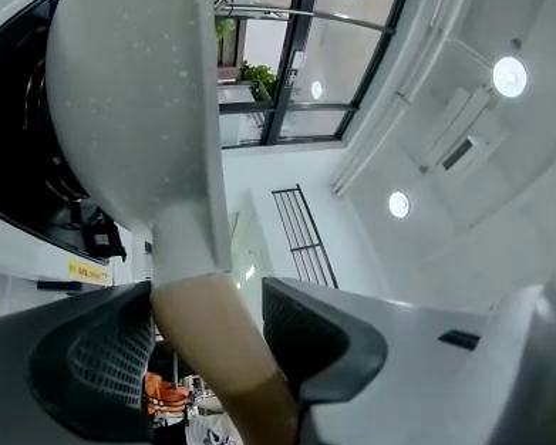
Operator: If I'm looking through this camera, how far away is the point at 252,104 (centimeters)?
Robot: Around 277.1 centimeters.
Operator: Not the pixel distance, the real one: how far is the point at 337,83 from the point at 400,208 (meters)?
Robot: Around 2.302 meters.
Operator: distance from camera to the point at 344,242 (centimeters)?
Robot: Around 456.3 centimeters.
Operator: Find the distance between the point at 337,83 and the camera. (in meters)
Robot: Around 3.035 meters.
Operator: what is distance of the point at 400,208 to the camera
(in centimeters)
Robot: Around 370.4 centimeters.
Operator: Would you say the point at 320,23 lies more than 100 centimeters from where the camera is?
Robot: Yes.
